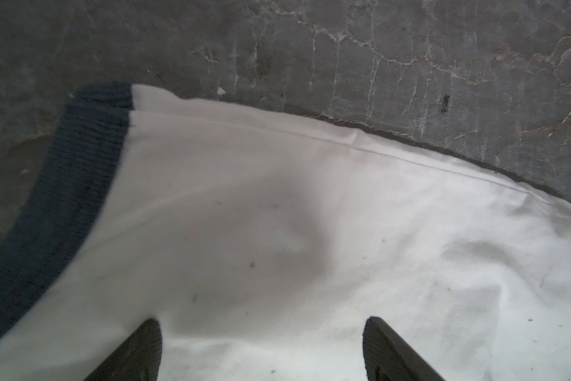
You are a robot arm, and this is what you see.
The off-center distance of the white cloth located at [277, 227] from the gripper centerline is 0.6 centimetres right.
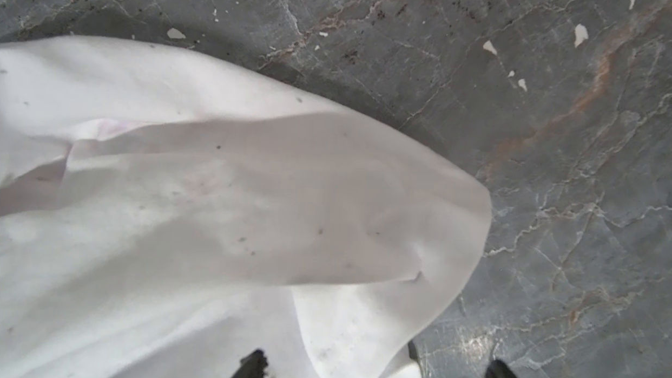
The off-center distance of the white cloth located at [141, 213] from the gripper centerline is 11.3 centimetres left.
